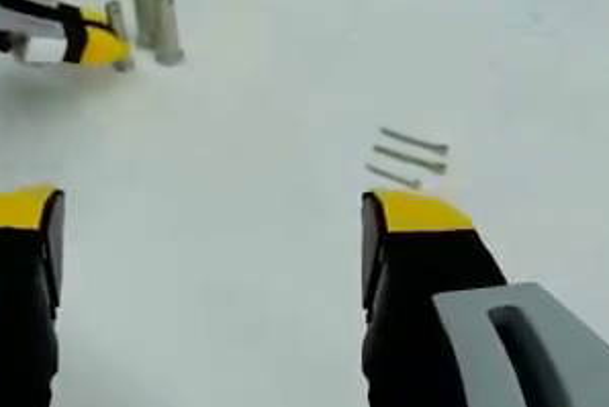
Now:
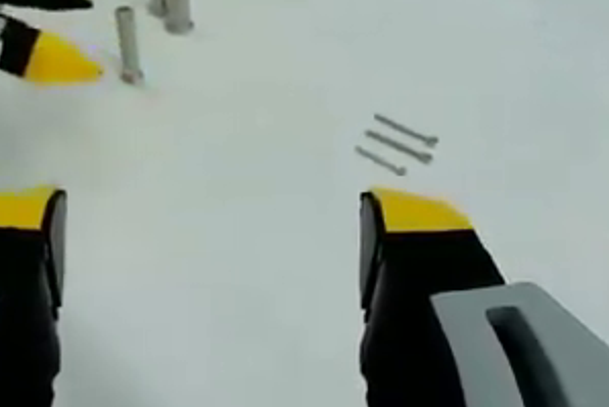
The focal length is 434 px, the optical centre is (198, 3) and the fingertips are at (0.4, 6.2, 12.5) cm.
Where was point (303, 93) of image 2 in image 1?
[302, 111]
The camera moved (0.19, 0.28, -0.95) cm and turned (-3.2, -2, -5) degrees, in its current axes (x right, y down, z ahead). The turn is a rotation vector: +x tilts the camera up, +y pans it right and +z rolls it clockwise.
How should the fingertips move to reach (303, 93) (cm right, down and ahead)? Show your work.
In image 1: (302, 111)
Lens distortion: small
Without the rotation = (302, 111) rotated by (3.2, 2, 5) degrees = (308, 96)
Parallax in x = 308 − 303 = 5 px, too small to triangulate
Depth by eye ≈ 32.4 cm
Right of the camera ≈ 8.1 cm
Down from the camera ≈ 6.9 cm
Offset = (right, down, depth) − fingertips = (8.1, 6.9, 32.4) − (0.4, 6.2, 12.5) = (7.7, 0.7, 19.9) cm
Would the fingertips close on that exact spot? no
